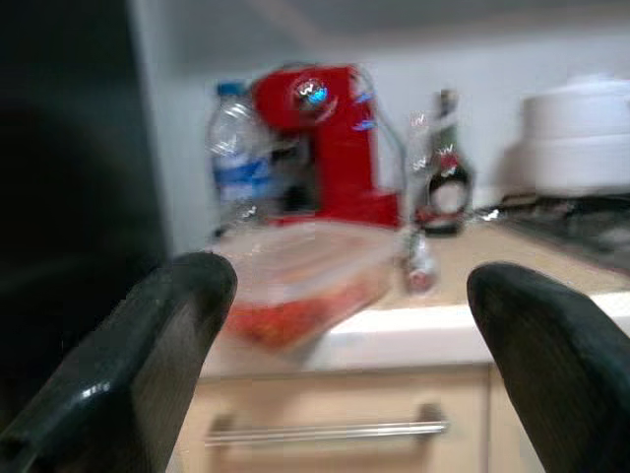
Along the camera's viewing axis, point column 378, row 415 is 14 in out.
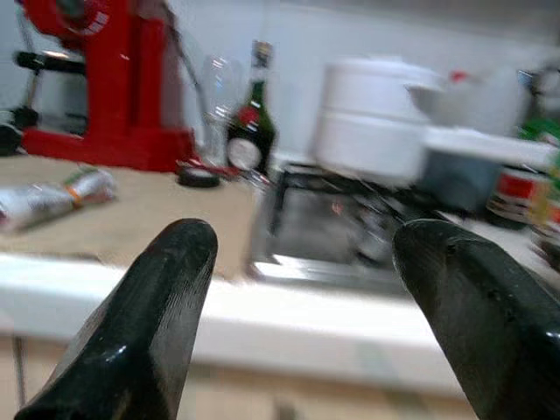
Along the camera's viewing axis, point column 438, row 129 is 21 in out.
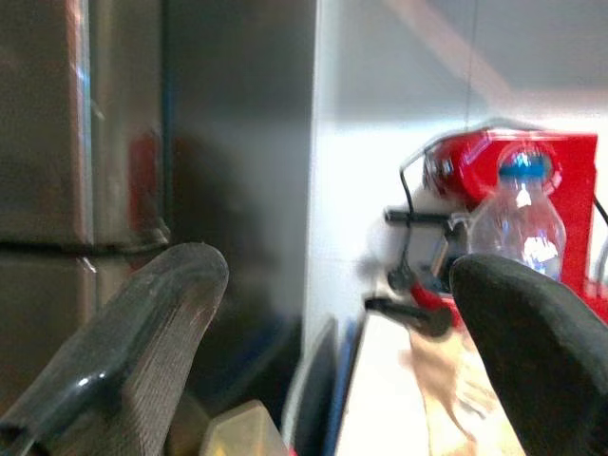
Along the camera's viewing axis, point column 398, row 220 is 26 in out.
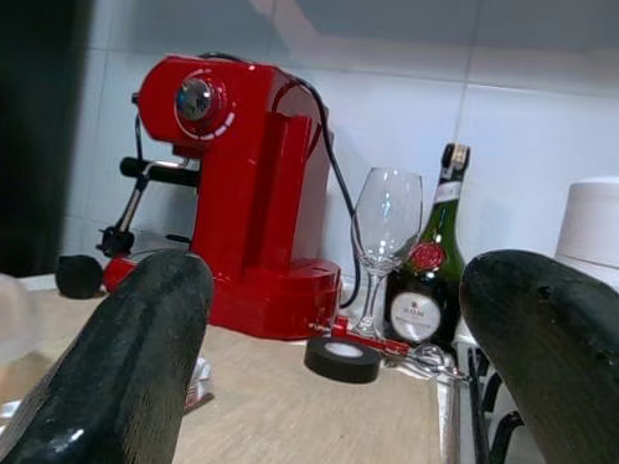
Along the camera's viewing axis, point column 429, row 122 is 26 in out.
